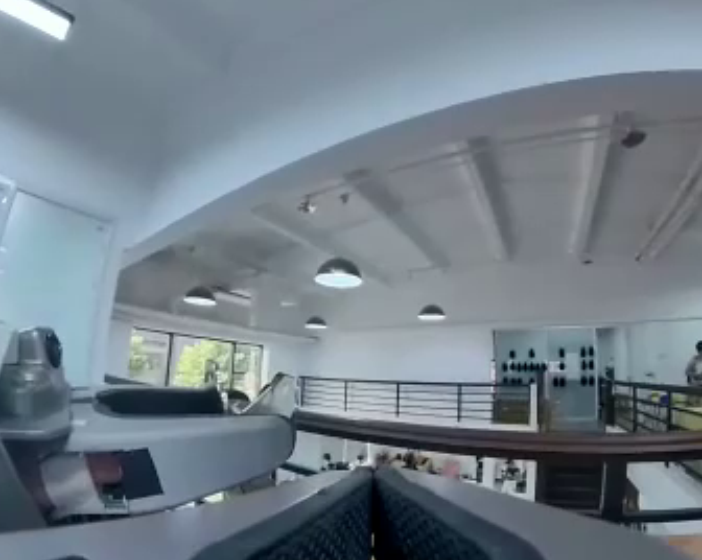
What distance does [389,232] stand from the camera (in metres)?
4.823

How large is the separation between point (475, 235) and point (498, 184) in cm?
126.1

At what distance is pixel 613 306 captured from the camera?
442.6 centimetres

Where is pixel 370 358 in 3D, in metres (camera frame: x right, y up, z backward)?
(0.413, -1.661, -6.502)

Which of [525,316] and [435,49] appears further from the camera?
[525,316]

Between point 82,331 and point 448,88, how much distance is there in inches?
125.42

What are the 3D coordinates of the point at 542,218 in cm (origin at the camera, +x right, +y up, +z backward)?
(283.3, 97.4, -421.7)

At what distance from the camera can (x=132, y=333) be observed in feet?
15.883

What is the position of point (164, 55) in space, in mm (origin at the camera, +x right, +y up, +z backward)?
(-1622, 1957, -2254)

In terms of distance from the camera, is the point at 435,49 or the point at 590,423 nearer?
the point at 435,49

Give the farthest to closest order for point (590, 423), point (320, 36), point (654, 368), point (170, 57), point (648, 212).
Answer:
point (590, 423), point (654, 368), point (648, 212), point (170, 57), point (320, 36)

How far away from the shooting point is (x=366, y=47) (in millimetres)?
1577

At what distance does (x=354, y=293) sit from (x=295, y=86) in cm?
495.6

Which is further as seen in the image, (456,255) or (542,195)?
(456,255)

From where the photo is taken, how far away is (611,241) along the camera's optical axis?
161.52 inches

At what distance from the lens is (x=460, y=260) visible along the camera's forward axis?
571.3 cm

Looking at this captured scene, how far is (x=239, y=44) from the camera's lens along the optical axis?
2.258 metres

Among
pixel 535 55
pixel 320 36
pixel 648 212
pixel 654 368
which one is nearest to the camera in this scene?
pixel 535 55

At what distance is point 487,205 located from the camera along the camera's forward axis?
13.380 feet

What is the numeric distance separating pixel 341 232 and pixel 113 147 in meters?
3.196

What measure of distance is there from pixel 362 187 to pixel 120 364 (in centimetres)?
473.6

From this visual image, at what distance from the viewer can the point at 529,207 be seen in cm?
407.1

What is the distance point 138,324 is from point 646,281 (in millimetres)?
8810
